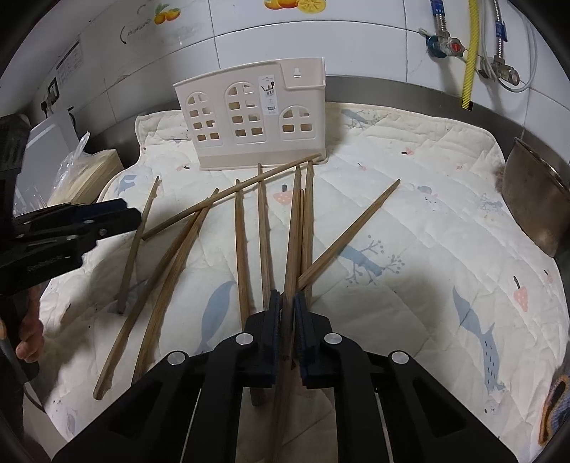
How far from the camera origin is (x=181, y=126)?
0.337 meters

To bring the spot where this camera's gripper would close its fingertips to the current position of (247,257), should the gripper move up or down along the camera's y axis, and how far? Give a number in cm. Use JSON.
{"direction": "up", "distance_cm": 2.4}

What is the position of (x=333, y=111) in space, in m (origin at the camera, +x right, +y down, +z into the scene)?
(0.079, -0.211, 0.303)

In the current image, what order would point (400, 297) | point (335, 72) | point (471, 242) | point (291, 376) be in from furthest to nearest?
point (335, 72)
point (471, 242)
point (400, 297)
point (291, 376)

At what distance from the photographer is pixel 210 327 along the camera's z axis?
13.8 cm

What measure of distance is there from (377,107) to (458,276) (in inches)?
11.38

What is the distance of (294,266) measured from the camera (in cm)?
16.0

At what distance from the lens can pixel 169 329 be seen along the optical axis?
0.452ft

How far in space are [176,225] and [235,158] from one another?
12.7 cm

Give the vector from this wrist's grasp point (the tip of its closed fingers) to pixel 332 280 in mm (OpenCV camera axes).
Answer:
(34, -9, 27)

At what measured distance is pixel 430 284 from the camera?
0.140 metres

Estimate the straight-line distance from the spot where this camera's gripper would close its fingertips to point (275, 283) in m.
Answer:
0.031

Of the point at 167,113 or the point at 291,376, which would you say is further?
the point at 167,113

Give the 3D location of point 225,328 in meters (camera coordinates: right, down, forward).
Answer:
(-0.040, 0.059, 0.136)

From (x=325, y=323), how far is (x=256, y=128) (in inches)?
9.48

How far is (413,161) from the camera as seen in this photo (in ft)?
0.894

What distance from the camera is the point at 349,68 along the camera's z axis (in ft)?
0.883

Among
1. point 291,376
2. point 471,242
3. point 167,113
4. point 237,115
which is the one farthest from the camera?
point 167,113

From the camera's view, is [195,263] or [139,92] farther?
[139,92]

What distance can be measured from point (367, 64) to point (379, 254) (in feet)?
1.068

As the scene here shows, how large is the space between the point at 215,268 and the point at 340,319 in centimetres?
10.6

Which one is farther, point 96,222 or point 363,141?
point 363,141

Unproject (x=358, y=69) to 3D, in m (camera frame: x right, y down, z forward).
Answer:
(0.124, -0.289, 0.268)

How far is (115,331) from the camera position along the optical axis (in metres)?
0.135

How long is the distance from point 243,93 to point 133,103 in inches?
14.65

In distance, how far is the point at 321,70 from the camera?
214mm

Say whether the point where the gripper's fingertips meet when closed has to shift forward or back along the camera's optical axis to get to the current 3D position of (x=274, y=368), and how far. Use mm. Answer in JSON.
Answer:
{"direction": "back", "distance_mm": 62}
